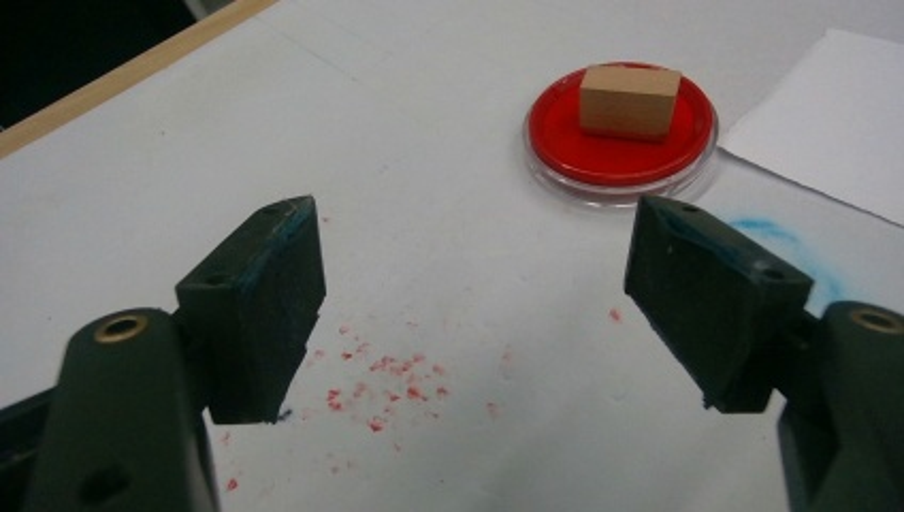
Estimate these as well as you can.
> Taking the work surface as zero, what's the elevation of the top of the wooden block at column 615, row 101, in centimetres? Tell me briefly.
It reaches 4 centimeters.
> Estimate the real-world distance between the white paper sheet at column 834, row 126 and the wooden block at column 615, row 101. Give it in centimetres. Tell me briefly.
About 10 centimeters.
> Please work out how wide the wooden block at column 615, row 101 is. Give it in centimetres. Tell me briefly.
Just about 3 centimeters.
